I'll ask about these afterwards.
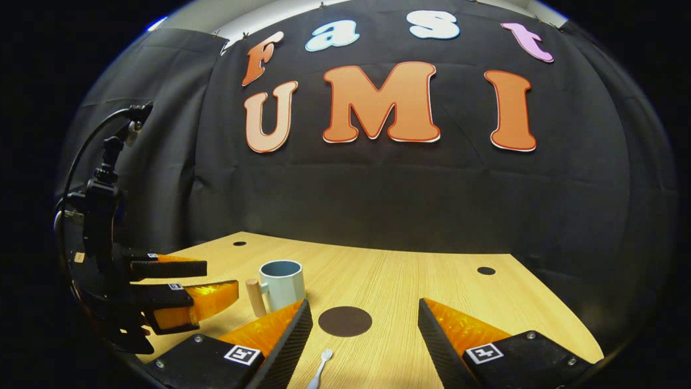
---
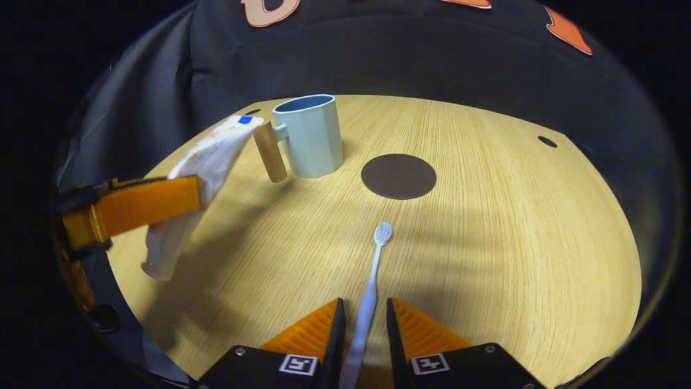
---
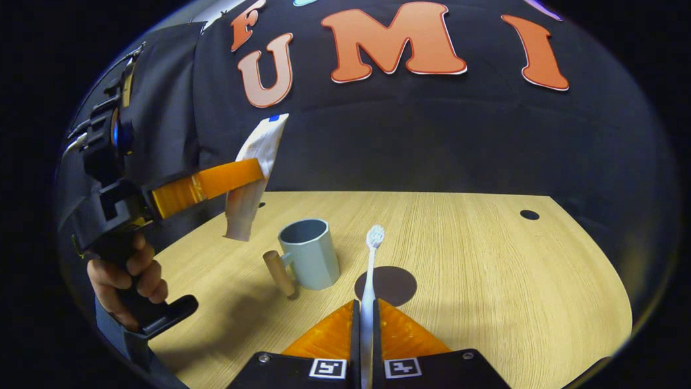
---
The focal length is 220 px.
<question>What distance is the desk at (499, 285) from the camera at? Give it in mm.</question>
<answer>209mm</answer>
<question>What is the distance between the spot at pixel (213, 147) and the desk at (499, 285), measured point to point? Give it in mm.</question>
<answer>1207mm</answer>
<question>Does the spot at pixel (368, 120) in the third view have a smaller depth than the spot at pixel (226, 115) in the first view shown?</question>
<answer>Yes</answer>
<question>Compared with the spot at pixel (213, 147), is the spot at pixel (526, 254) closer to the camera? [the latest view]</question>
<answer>Yes</answer>
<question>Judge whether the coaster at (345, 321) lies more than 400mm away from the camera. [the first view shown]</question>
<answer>No</answer>
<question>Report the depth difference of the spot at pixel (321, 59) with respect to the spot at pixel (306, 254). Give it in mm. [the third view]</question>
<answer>264mm</answer>
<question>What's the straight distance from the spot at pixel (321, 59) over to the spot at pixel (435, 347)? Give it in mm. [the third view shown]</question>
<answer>727mm</answer>
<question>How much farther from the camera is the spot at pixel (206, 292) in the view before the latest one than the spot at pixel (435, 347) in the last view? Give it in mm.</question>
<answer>84mm</answer>
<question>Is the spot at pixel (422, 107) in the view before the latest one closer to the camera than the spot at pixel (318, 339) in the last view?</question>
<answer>No</answer>
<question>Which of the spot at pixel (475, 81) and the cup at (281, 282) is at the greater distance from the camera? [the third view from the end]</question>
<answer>The spot at pixel (475, 81)</answer>
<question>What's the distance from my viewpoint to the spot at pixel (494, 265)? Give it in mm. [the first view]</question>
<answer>430mm</answer>
